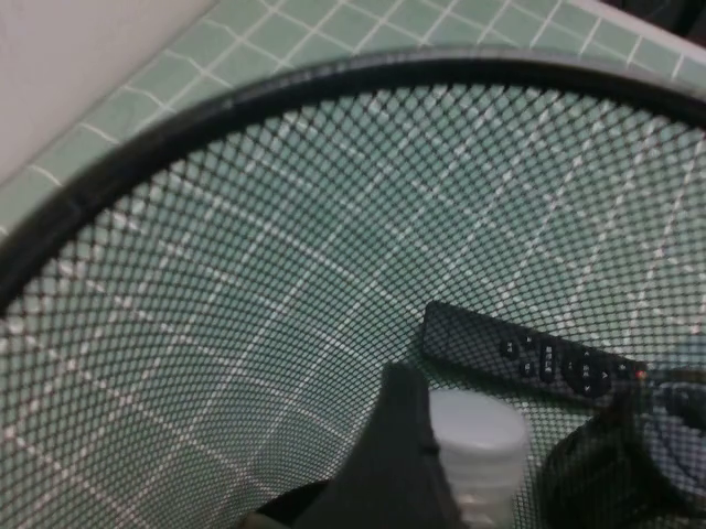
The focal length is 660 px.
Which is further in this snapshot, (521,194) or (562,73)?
(521,194)

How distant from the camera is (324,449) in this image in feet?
1.222

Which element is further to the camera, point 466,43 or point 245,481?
point 466,43

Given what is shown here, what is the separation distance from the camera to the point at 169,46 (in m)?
0.519

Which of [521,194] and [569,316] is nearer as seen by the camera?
[569,316]

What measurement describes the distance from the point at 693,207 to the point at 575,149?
0.094m

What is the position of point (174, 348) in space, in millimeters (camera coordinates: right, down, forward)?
(-101, 44, 389)

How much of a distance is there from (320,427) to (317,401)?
0.049 feet

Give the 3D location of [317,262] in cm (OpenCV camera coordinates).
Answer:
(-2.1, -0.7, 42.9)

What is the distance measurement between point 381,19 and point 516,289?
27.2 centimetres

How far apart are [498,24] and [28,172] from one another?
1.285 feet

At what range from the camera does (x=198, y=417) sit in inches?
14.66

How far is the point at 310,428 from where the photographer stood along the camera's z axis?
377 millimetres

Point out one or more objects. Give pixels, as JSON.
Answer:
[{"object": "cap", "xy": [478, 440]}]

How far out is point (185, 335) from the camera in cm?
39.3

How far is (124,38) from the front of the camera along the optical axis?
50.3cm

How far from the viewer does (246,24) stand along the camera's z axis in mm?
541

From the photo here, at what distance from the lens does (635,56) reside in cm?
57.2
